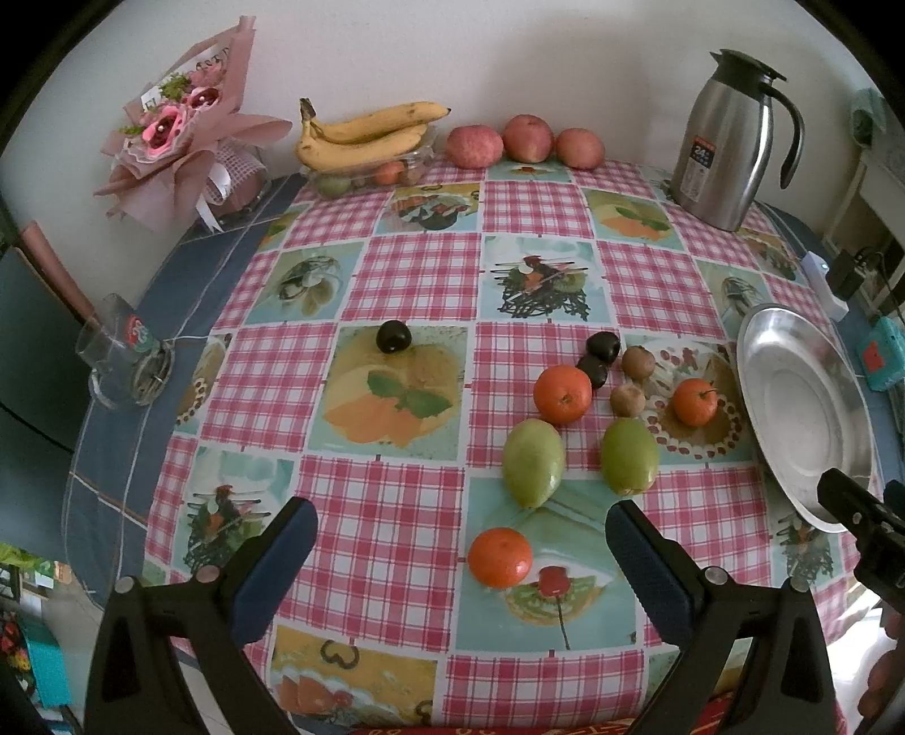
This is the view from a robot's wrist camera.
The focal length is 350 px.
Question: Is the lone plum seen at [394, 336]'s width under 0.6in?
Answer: no

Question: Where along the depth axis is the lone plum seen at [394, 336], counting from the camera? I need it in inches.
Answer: 10.3in

